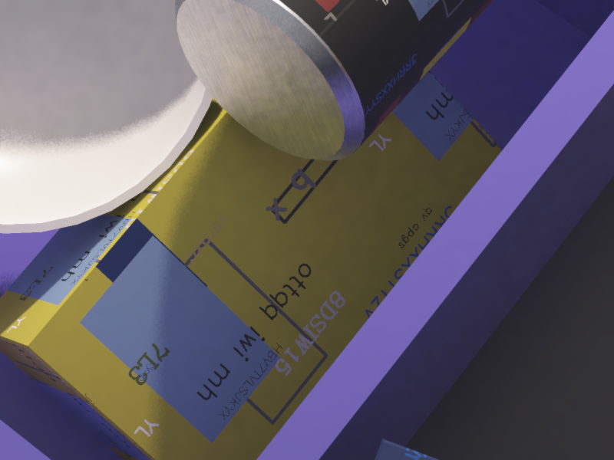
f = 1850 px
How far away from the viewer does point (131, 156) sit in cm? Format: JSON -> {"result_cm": 63.4}
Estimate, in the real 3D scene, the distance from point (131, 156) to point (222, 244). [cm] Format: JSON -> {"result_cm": 4.7}
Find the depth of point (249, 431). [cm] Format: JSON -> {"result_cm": 62.5}
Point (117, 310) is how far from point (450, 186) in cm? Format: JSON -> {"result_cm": 13.1}
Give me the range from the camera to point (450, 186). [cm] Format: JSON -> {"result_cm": 65.4}
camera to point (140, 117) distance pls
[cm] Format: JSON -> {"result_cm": 64.1}
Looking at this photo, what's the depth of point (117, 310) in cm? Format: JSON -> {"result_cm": 60.2}
